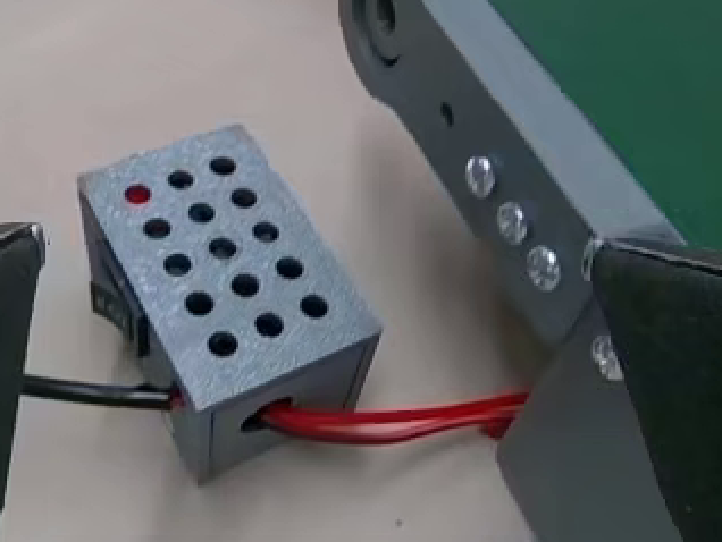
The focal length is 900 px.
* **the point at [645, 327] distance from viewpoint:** 3.8 in
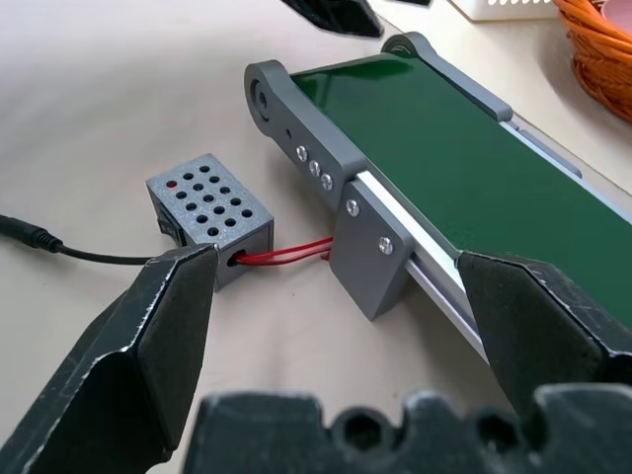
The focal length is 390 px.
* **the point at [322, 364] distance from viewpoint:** 7.1 in
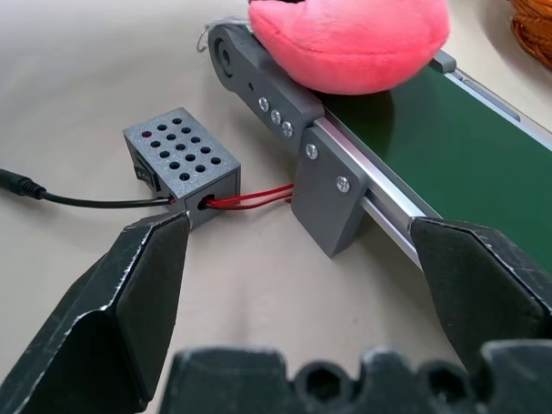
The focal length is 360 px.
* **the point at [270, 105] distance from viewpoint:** 7.3 in
